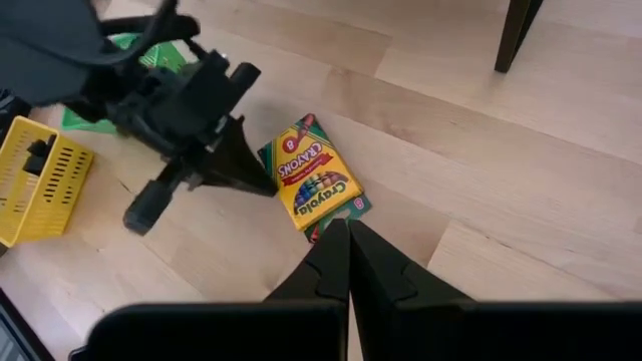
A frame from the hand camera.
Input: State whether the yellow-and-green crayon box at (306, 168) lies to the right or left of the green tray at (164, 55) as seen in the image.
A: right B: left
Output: A
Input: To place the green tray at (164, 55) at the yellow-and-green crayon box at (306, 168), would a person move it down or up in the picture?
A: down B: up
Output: A
